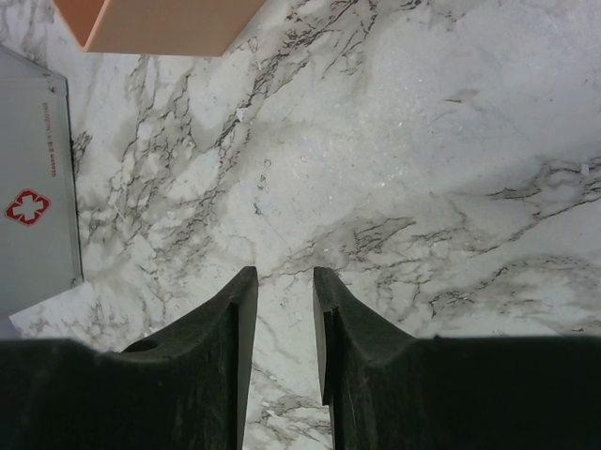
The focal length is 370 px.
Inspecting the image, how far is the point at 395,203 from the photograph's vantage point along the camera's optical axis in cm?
20.6

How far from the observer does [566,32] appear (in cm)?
14.4

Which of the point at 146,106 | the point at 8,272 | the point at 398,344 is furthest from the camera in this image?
the point at 8,272

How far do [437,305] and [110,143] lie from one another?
0.999 ft

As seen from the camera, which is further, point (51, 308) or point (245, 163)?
point (51, 308)

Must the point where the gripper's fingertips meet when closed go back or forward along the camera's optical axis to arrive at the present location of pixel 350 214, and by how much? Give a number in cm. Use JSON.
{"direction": "forward", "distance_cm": 7.4}

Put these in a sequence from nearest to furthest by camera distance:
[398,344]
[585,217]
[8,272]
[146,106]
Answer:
[398,344] < [585,217] < [146,106] < [8,272]

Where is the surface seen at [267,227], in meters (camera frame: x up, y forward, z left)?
(0.000, 0.263, 0.025)

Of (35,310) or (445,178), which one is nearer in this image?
(445,178)

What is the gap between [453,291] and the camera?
0.20m

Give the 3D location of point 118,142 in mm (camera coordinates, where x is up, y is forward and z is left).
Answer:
(74, 326, 163)

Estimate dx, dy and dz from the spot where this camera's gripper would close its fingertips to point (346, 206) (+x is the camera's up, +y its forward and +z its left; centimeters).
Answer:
(3.0, 7.4, -3.4)

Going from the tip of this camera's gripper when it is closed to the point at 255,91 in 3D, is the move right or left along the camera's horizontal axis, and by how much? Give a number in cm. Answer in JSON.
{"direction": "left", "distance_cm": 2.2}

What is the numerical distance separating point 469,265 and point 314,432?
209mm

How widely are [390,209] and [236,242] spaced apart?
12.8 centimetres

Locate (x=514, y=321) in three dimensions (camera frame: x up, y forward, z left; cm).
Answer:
(-4.9, 19.2, -11.1)

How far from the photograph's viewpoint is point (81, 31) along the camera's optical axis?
0.17 m

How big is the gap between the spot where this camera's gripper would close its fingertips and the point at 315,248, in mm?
98

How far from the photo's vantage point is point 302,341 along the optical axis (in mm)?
282

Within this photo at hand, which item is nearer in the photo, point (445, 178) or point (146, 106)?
point (445, 178)

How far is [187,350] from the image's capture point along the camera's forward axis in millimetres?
67

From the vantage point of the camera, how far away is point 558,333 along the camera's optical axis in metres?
0.18

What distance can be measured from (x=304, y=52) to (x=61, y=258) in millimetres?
370

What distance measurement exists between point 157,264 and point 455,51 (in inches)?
12.06

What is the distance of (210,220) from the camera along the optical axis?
0.961 feet

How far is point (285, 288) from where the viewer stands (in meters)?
0.27

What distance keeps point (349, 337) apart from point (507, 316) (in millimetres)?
153
